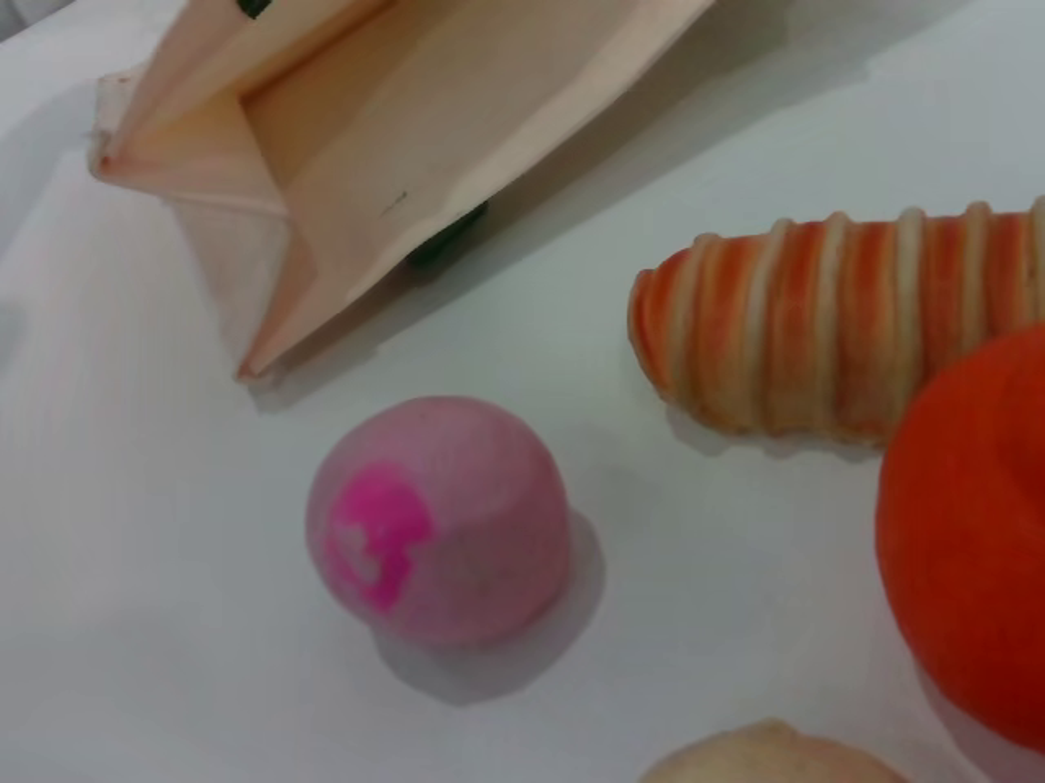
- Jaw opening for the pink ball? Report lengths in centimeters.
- 6.1 cm
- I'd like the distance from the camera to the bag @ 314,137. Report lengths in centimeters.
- 43.0 cm
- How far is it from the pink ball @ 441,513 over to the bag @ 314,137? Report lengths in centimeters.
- 26.3 cm
